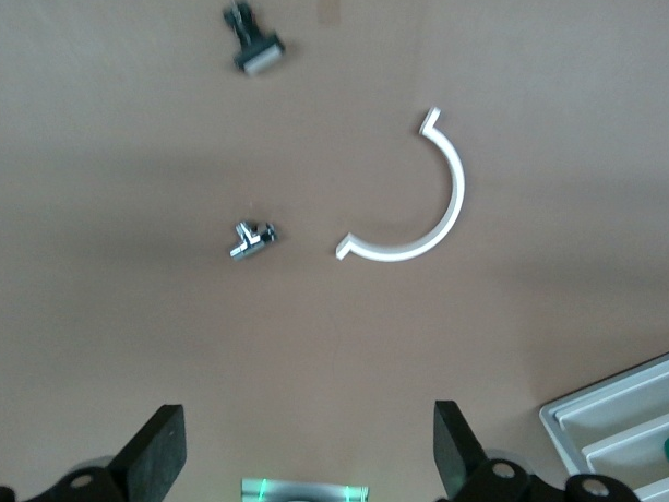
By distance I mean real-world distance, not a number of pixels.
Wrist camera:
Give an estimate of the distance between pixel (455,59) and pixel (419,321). Estimated: 31.0 centimetres.
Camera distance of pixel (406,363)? About 56.5 centimetres from the camera.
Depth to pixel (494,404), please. Maybe 58.4 centimetres.
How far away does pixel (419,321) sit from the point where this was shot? About 54.4 centimetres.
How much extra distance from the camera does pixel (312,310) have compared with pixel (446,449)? That's about 41.2 centimetres.
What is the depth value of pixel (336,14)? Depth: 43.2 centimetres.
